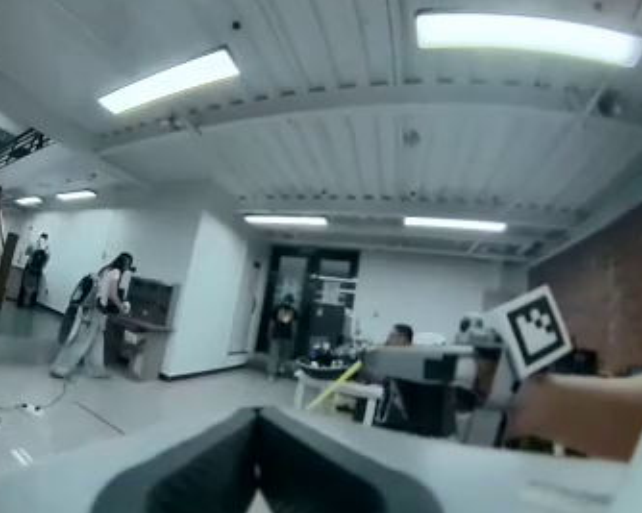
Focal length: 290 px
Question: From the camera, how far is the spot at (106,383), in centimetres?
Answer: 243.3 centimetres

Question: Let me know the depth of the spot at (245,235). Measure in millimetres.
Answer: 4839 millimetres

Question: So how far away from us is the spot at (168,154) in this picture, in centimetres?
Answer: 331.1 centimetres

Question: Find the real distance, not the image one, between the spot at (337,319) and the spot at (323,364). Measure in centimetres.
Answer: 331.9 centimetres

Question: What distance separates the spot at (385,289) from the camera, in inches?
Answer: 211.6 inches

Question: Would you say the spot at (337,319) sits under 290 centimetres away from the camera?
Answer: no

